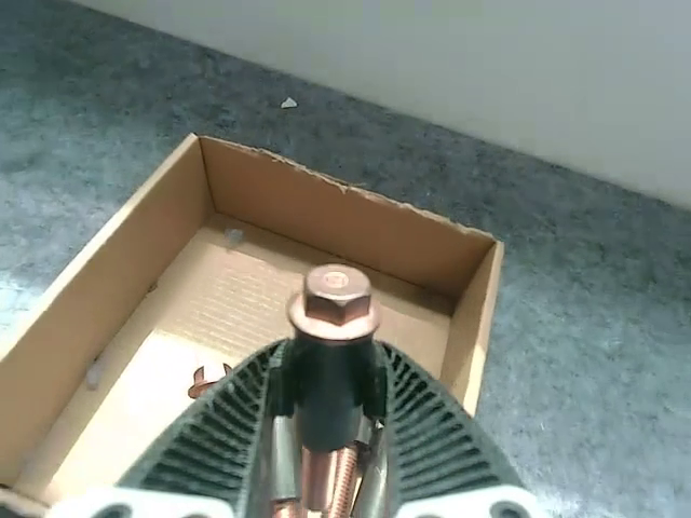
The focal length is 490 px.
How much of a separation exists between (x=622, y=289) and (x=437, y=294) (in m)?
0.11

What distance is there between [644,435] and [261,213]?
8.37 inches

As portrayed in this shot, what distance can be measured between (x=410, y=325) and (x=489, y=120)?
0.17 m

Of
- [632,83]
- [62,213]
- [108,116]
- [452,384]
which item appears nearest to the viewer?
[452,384]

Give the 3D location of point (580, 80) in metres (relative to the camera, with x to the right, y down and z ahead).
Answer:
(0.131, -0.105, 0.288)

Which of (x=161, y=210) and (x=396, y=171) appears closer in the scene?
(x=161, y=210)

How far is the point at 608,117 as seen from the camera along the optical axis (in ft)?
0.98

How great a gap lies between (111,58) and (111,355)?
0.23 metres

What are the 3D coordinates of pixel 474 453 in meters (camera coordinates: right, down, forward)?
(0.020, 0.034, 0.086)

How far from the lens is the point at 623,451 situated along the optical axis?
218 mm

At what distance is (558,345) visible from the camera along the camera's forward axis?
247mm

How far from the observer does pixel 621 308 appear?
26.7 centimetres

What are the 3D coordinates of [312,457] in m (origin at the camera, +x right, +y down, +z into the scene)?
(-0.012, 0.051, 0.125)

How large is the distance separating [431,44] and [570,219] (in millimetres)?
139

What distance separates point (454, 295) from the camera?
24.9cm

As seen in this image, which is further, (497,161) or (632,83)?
(497,161)

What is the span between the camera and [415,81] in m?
0.33

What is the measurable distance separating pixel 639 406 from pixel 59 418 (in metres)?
0.26

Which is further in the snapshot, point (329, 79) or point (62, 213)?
point (329, 79)

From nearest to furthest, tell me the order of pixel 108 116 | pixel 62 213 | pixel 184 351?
pixel 184 351
pixel 62 213
pixel 108 116

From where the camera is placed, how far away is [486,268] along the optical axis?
0.704ft

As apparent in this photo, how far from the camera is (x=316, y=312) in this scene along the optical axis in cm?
10.5

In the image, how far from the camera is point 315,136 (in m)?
0.32
